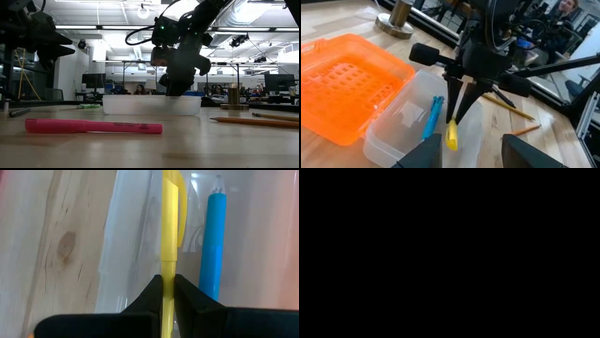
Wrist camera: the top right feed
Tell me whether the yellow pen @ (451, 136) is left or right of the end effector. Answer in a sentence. Relative to the end effector, the yellow pen @ (451, 136) falls on the left.
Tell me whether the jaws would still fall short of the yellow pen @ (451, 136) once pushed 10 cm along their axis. Yes.
